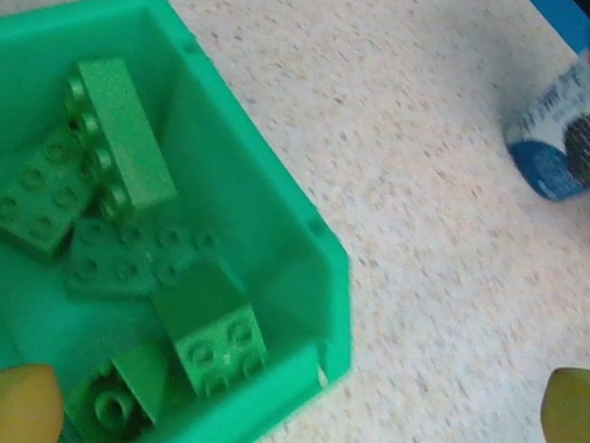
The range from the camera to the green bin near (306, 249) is 19cm.
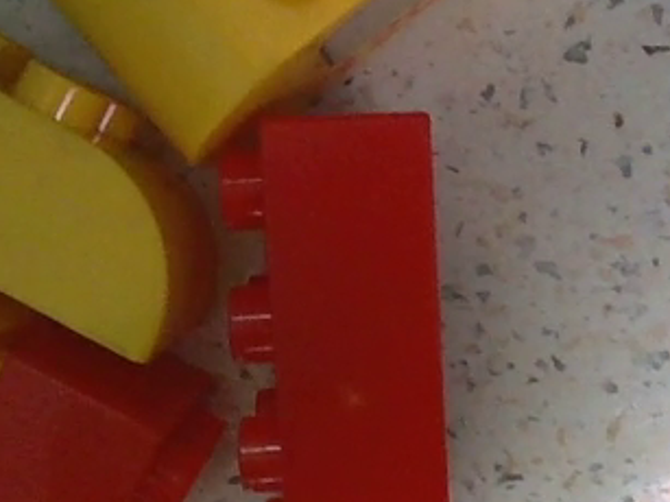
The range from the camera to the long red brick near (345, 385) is 10cm.
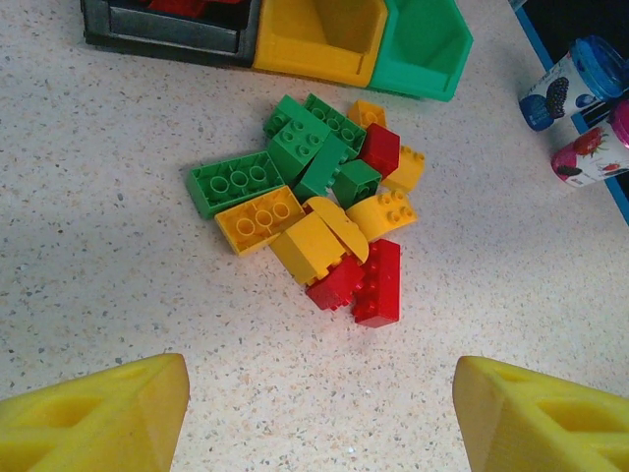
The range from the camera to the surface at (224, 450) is 23cm.
